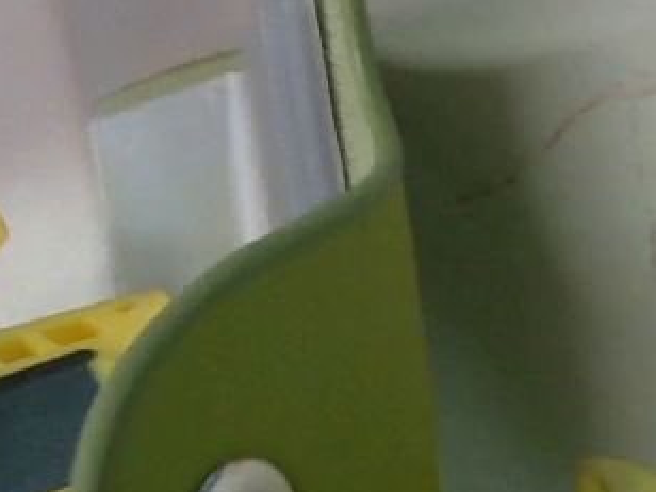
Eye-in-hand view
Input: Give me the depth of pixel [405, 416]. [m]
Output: ~0.081 m.
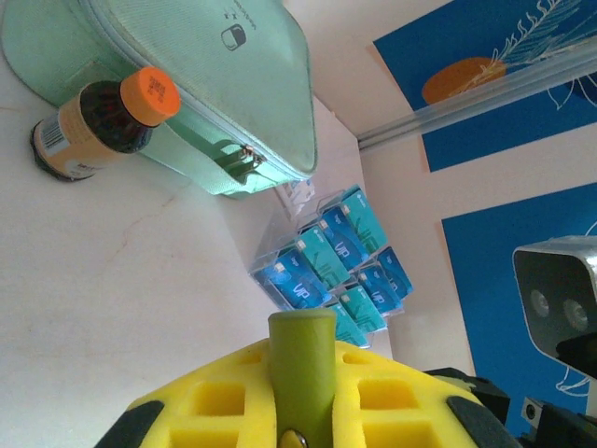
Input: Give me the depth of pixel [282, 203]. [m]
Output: ~0.479 m.
